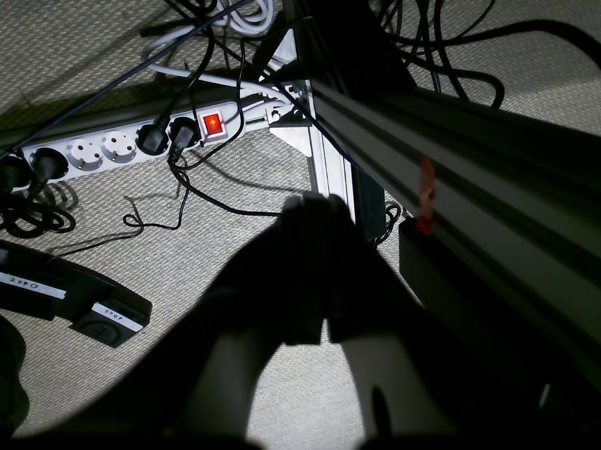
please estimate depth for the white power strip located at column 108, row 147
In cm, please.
It's roughly 43.2 cm from the lens.
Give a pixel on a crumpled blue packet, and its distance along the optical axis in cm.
I can't tell, because I don't see any crumpled blue packet.
